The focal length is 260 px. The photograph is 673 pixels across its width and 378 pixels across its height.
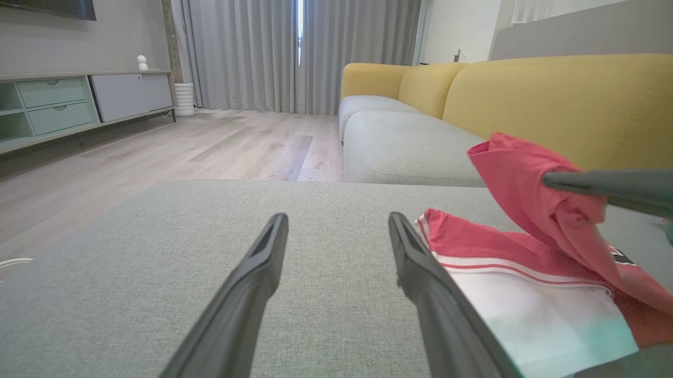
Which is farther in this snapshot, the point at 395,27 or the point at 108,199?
the point at 395,27

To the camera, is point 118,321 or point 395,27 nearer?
point 118,321

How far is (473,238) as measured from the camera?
0.868 feet

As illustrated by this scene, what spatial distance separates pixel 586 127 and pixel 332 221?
30.72 inches

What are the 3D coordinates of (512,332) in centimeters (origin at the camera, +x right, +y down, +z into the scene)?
(13.3, 10.1, 18.9)

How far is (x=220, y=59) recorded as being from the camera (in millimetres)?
3338

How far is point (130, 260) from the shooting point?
0.258 m

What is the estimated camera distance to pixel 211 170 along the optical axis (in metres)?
1.489

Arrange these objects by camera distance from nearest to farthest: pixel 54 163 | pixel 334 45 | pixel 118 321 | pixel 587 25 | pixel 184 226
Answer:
1. pixel 118 321
2. pixel 184 226
3. pixel 587 25
4. pixel 54 163
5. pixel 334 45

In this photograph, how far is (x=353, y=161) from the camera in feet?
2.960

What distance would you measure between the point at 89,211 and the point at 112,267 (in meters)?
1.123

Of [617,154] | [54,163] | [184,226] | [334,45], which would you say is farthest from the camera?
[334,45]

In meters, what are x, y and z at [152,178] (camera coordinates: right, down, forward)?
(-0.978, -0.114, 1.341)

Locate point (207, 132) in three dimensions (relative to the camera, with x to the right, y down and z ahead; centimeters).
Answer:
(-116.9, -61.6, 231.3)

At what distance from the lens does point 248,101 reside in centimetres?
357.6

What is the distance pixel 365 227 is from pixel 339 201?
3.16 inches

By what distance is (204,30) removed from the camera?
3186mm

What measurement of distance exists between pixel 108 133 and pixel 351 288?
2804mm

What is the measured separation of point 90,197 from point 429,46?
3.150 metres

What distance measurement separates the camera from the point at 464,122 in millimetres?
1319

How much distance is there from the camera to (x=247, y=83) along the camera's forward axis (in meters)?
3.477

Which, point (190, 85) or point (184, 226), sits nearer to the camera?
point (184, 226)

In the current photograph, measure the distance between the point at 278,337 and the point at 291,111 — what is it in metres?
3.742
